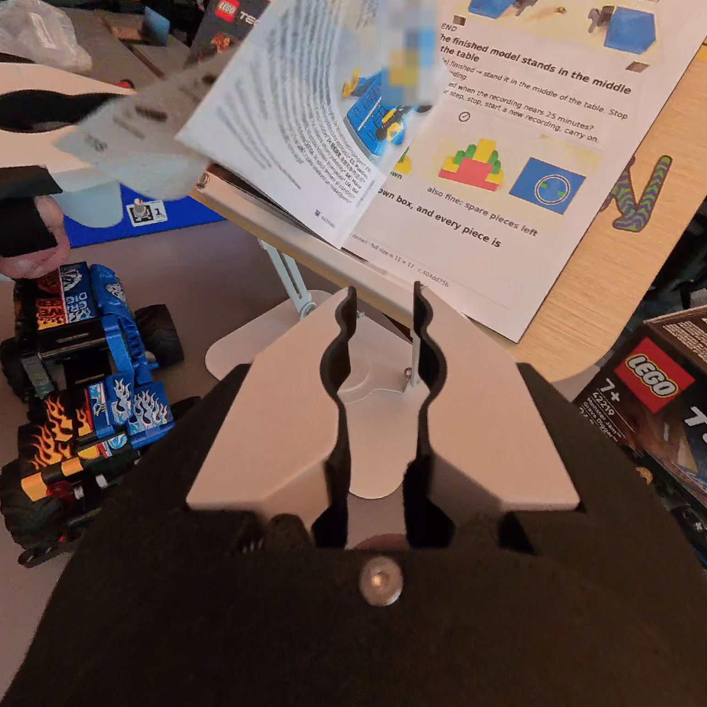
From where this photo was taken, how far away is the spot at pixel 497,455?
About 7.1 centimeters from the camera.
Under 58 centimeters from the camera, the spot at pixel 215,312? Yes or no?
Yes.
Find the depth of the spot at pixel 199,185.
24.9 centimeters, roughly.
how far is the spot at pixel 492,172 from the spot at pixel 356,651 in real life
Close to 21.6 centimeters.
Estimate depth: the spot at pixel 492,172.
Its depth is about 19.4 centimeters.
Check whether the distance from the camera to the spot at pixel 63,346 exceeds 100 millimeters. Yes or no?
Yes.
